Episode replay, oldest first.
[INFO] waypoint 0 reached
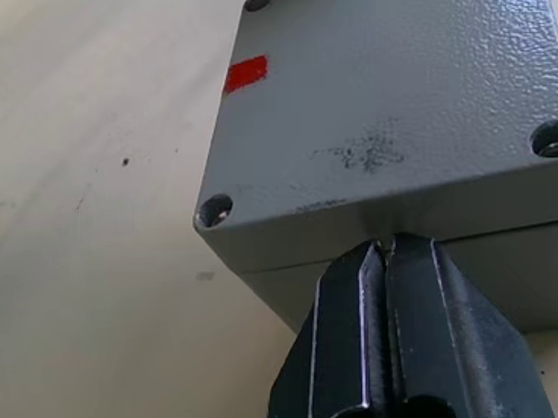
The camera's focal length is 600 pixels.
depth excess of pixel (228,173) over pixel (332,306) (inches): 1.2
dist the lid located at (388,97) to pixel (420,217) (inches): 1.0
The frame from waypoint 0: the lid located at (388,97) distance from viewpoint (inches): 4.3
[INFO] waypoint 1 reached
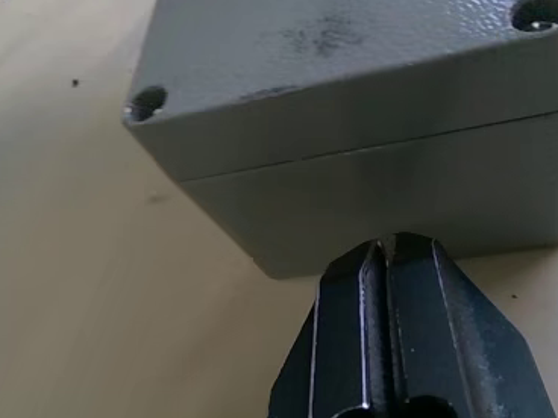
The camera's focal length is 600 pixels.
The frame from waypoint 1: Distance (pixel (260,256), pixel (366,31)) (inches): 2.1
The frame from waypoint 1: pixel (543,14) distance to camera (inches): 2.9
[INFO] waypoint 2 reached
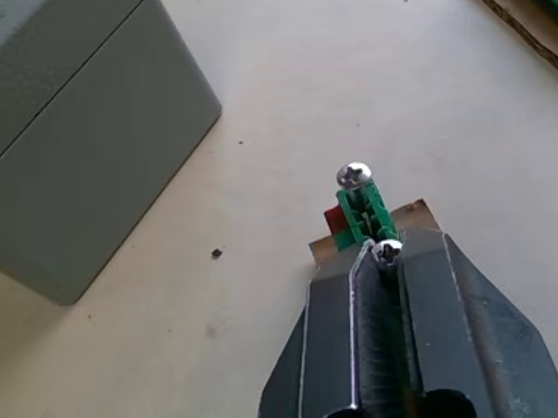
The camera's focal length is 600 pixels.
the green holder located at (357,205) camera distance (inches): 4.3
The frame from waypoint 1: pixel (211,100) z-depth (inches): 3.5
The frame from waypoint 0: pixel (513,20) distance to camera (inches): 4.2
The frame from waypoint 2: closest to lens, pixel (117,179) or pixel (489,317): pixel (489,317)
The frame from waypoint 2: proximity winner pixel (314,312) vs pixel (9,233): pixel (314,312)
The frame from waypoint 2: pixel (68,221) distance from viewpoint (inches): 5.5
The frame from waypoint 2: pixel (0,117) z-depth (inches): 4.7
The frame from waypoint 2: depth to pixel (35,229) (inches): 5.3
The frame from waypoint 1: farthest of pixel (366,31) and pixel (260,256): pixel (260,256)
